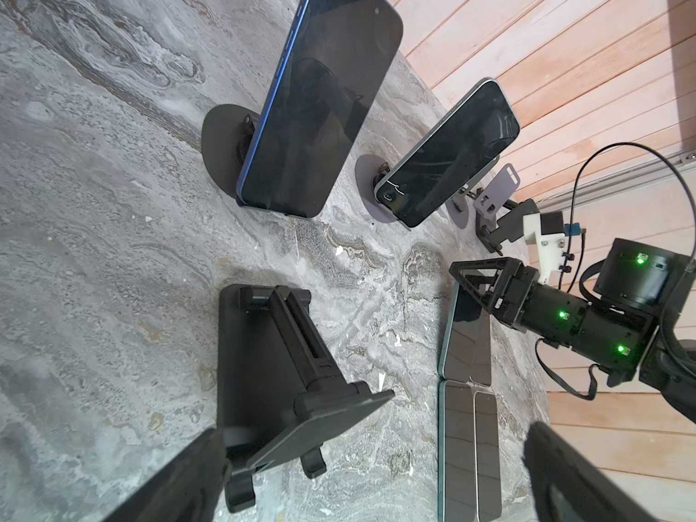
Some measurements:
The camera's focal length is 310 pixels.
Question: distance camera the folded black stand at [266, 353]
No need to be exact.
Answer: The depth is 23 centimetres.

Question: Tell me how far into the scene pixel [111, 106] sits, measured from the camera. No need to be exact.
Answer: Maybe 21 centimetres.

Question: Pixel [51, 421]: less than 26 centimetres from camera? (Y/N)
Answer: Y

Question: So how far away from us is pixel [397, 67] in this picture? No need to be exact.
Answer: Roughly 46 centimetres.

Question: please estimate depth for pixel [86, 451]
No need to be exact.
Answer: It's about 16 centimetres away.

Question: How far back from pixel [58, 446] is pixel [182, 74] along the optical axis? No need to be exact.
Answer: Around 8 centimetres, I think.

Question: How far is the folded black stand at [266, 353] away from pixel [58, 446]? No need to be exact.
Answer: Just about 11 centimetres.

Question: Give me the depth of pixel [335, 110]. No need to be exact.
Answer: 21 centimetres, roughly.

